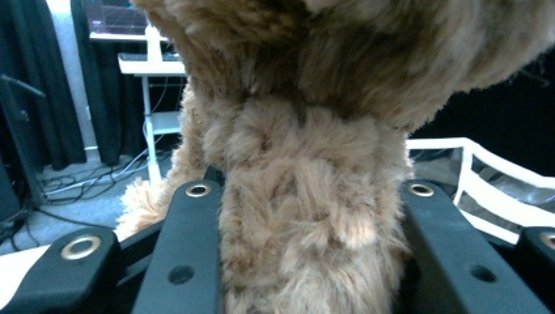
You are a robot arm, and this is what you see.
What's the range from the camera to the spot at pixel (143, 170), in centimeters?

around 195.1 cm

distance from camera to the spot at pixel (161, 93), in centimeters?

around 200.9 cm

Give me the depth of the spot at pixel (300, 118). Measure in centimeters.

around 7.2 cm

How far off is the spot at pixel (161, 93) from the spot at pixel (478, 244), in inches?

around 86.0 in

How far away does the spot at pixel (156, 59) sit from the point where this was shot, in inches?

around 57.7 in

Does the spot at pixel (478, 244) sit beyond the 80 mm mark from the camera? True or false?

false

